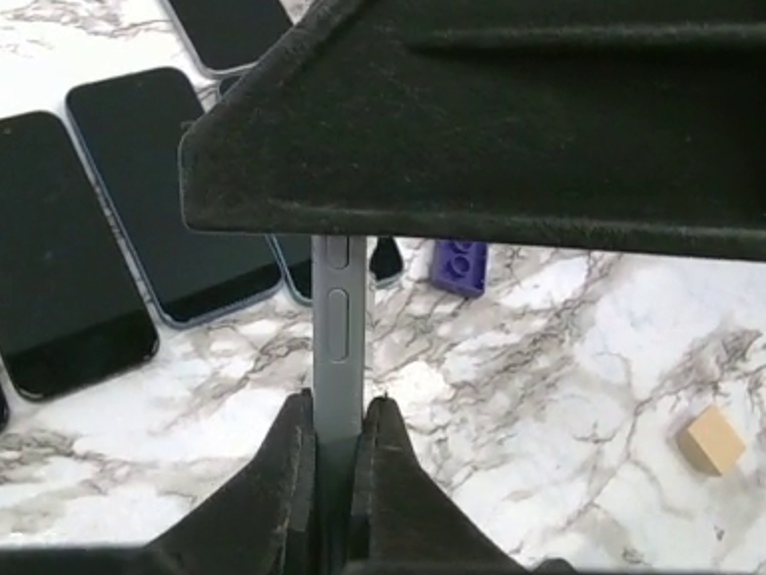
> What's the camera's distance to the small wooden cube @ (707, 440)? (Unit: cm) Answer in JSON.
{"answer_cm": 47.8}
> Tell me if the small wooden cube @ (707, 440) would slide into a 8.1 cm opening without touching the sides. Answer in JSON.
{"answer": true}
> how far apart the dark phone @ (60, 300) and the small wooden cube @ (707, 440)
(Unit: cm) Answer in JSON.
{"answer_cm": 38.0}
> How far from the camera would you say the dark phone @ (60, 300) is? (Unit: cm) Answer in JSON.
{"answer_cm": 38.1}
